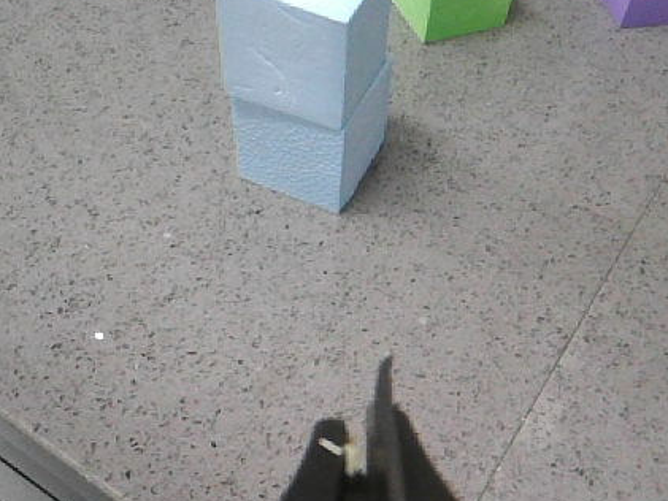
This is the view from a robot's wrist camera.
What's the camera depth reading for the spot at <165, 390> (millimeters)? approx. 340 millimetres
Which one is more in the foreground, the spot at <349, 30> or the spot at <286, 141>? the spot at <349, 30>
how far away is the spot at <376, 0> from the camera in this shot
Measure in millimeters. approx. 341 millimetres
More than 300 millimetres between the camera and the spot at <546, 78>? yep
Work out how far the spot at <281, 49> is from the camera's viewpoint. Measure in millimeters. approx. 339 millimetres
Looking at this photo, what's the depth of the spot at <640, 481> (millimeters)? approx. 323 millimetres
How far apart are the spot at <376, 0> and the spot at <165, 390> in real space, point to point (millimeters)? approx. 192 millimetres
